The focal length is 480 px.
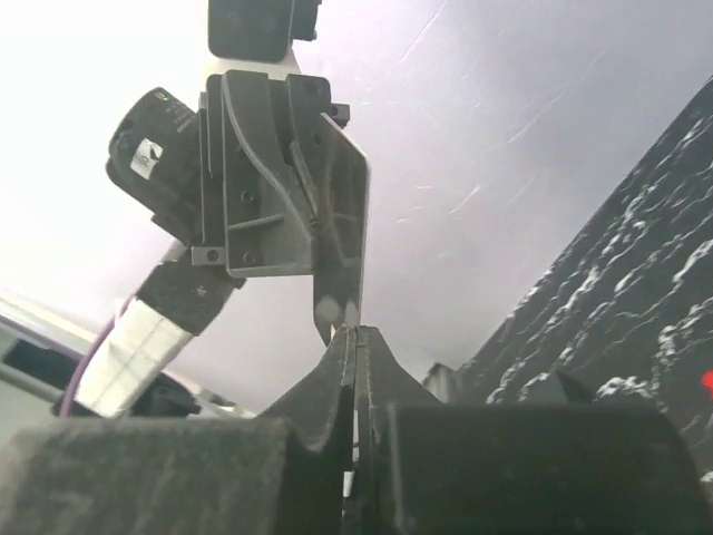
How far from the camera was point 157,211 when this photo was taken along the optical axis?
333mm

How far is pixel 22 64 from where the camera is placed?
67.5cm

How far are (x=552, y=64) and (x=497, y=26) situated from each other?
88 millimetres

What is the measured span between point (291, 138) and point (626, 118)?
0.590 meters

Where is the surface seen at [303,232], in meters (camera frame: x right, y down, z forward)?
(-0.019, -0.013, 0.178)

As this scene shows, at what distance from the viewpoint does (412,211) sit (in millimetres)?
726

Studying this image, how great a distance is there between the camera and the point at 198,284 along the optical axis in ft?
1.144

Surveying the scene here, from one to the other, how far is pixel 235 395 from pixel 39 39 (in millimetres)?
630

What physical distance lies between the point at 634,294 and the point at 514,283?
10.35 inches

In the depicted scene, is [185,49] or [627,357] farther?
[185,49]

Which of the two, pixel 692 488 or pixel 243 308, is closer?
pixel 692 488

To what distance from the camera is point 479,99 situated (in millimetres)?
653

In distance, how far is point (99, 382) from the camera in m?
0.451

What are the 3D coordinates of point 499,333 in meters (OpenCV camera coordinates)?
(0.215, 0.099, 0.718)

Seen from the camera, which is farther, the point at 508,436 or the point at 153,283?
the point at 153,283

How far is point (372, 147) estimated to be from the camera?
692 millimetres

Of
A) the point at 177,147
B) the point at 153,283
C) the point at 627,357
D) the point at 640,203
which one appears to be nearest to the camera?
the point at 177,147

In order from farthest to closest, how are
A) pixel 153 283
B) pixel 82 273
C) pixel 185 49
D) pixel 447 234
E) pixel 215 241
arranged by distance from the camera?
pixel 82 273 > pixel 447 234 > pixel 185 49 > pixel 153 283 > pixel 215 241

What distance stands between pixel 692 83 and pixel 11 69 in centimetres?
91.1

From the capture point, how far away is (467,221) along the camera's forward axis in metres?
0.724

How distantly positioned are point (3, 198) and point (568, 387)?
850 millimetres

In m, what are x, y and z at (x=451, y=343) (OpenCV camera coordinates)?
(0.162, 0.129, 0.816)

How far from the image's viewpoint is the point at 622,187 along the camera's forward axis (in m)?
0.620
